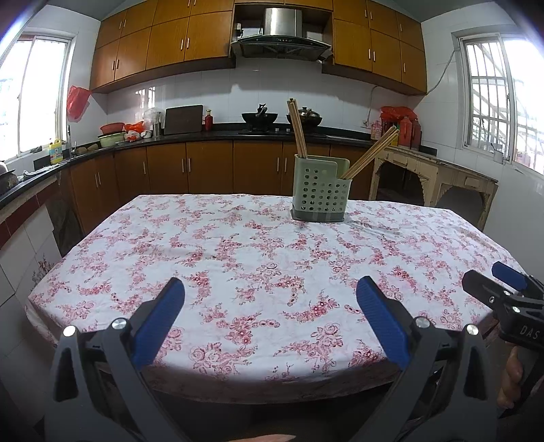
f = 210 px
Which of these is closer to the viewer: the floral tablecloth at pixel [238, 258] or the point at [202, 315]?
the point at [202, 315]
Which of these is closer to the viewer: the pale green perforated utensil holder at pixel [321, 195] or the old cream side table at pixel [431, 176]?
the pale green perforated utensil holder
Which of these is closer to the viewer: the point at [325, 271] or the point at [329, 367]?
the point at [329, 367]
